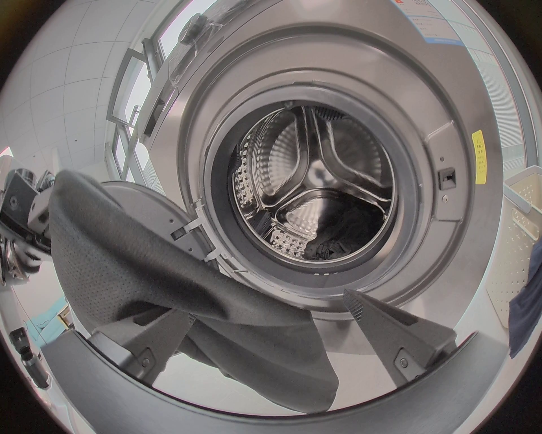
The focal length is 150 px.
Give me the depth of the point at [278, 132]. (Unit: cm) Roughly 44.2 centimeters.
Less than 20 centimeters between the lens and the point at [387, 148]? yes
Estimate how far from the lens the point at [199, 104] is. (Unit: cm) About 17.7 centimeters from the camera.
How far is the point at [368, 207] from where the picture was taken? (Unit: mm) Looks like 397 millimeters.
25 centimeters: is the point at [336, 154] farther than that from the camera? yes
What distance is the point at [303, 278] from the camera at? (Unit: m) Somewhere near 0.275 meters.
